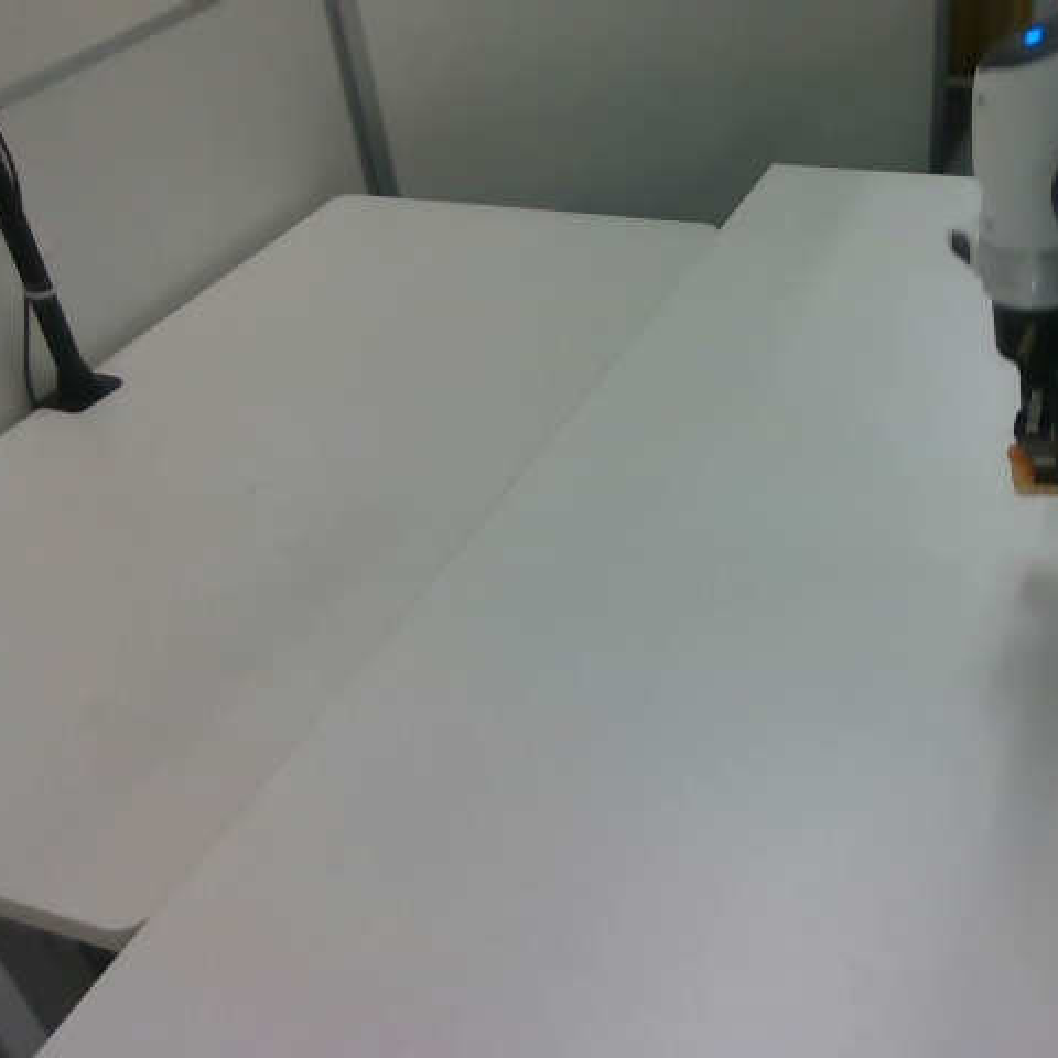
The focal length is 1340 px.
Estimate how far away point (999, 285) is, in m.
0.969
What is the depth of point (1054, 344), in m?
0.987
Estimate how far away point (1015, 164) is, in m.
0.899
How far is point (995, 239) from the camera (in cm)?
95.1
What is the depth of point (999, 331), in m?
1.010
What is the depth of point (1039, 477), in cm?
108.9
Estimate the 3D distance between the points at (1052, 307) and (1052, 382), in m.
0.060
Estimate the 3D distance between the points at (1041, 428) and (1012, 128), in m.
0.229
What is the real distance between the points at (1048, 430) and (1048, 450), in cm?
4.7
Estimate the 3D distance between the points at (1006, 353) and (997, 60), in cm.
22.3
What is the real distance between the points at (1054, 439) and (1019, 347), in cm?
8.1
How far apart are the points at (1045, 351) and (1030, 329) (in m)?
0.021
